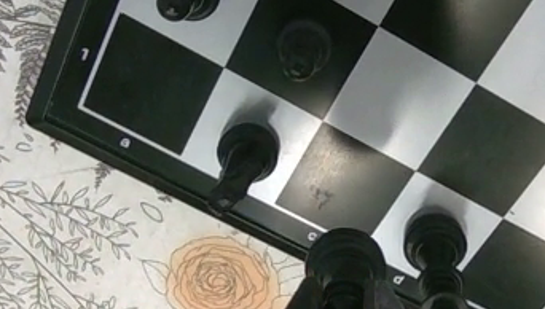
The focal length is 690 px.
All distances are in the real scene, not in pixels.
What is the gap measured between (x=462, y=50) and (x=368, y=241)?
2.44 inches

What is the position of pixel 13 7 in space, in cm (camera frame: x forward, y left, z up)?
(21.7, 7.6, 4.3)

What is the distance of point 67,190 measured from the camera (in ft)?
0.793

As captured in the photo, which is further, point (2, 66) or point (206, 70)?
point (2, 66)

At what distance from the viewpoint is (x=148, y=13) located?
0.640 feet

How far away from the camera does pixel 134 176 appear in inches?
8.56

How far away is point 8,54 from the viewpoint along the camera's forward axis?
224 millimetres

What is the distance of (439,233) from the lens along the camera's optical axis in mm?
203

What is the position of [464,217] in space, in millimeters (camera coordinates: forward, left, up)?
(207, -59, -19)

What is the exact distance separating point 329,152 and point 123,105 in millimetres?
61

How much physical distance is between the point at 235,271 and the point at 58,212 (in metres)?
0.064

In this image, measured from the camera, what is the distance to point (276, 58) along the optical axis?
19.5 cm

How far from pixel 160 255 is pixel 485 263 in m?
0.113

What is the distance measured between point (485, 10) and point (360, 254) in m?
0.075

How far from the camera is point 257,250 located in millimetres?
242

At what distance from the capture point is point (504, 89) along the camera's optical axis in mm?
189

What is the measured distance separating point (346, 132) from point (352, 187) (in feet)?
0.058

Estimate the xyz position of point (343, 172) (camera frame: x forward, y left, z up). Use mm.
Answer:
(206, -22, -6)

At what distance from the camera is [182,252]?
24.7cm
